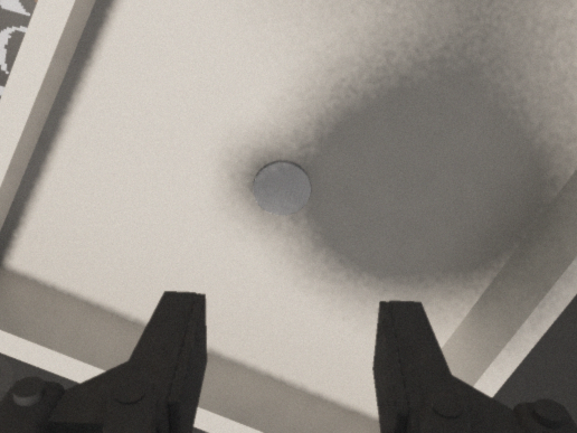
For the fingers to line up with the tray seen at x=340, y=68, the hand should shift 1.2 centimetres right.
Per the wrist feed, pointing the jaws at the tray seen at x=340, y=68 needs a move up.
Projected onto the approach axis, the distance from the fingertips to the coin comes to 7.7 centimetres.
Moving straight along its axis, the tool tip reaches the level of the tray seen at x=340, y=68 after 8.0 centimetres.
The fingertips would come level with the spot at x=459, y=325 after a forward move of 8.1 centimetres.
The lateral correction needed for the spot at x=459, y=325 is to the right.
